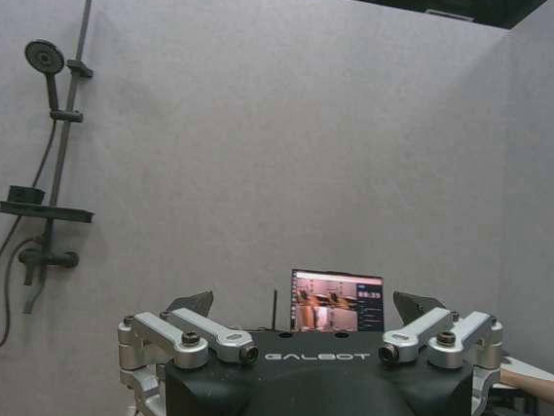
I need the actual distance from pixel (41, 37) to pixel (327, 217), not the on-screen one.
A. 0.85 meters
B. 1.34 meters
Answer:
B
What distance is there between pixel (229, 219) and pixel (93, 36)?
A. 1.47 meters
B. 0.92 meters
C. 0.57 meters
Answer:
B
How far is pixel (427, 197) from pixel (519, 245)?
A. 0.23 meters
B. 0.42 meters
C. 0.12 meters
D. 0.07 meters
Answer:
B
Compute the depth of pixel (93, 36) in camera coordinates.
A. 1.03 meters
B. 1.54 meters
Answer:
B
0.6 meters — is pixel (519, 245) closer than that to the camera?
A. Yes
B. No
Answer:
B
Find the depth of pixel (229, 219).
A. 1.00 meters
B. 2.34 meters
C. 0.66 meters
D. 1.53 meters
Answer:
D
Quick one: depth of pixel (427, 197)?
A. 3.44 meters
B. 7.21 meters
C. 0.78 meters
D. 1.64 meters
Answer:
D
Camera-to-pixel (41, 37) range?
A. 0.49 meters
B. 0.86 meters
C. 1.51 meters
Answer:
C
